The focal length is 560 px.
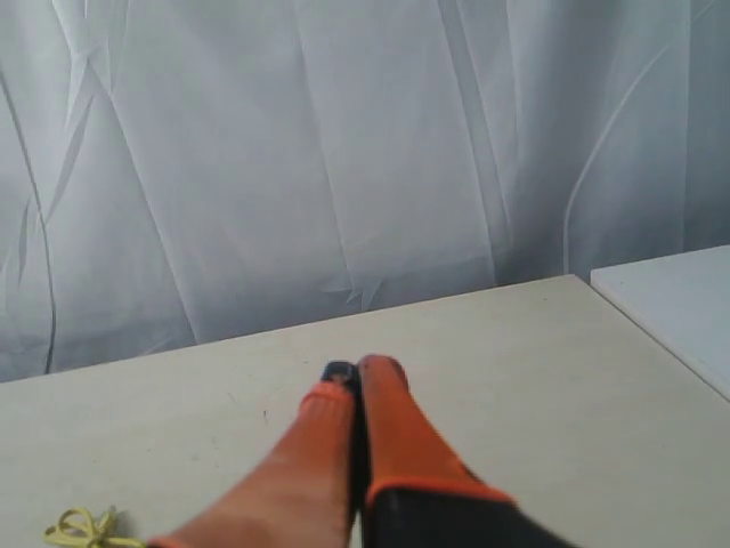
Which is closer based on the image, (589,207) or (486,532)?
(486,532)

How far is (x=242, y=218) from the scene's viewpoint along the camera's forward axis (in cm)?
80.0

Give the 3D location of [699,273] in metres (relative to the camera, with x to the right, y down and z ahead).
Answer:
(0.444, 0.031, 0.750)

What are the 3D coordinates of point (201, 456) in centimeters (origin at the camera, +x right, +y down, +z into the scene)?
(-16.3, 20.8, 57.0)

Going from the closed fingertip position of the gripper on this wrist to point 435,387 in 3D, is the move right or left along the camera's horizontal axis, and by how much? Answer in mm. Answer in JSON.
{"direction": "right", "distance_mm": 80}

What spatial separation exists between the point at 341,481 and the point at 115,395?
2.310 feet

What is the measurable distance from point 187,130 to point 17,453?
16.74 inches

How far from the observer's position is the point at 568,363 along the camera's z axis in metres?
0.628

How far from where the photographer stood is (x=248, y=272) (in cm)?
83.2

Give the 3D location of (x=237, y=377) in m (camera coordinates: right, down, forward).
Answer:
(-0.154, 0.156, 0.692)

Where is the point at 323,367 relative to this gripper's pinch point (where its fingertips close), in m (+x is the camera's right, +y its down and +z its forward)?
(-0.048, 0.111, 0.567)

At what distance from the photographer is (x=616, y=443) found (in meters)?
0.511

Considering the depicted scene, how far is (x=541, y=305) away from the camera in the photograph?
2.473 feet

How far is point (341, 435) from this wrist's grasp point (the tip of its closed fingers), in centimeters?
3.5

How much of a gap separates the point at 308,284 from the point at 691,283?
519 mm

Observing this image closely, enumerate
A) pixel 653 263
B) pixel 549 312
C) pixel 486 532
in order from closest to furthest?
pixel 486 532 < pixel 549 312 < pixel 653 263

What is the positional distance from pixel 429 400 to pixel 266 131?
40.8 cm

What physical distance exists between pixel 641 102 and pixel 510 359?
0.431m

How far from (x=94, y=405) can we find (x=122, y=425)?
0.069 m

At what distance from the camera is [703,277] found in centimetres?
73.6

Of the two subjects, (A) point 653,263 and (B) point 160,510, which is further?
(A) point 653,263

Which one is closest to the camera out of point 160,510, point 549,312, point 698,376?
point 160,510

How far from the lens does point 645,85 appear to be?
0.794m

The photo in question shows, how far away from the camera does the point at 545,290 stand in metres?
0.788

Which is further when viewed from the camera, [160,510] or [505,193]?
[505,193]

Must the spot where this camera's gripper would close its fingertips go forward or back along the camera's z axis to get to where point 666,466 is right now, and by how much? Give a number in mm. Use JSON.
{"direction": "forward", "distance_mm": 360}

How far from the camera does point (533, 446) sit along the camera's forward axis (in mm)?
520
